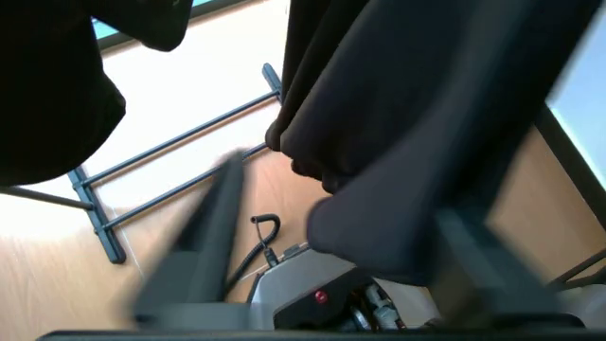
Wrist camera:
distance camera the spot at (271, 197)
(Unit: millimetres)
1069 millimetres
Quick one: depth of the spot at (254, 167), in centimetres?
108.5 centimetres
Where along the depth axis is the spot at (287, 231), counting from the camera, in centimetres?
104.6 centimetres
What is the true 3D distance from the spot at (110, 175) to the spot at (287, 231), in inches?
24.5 inches
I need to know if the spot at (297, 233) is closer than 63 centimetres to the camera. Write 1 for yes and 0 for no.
0
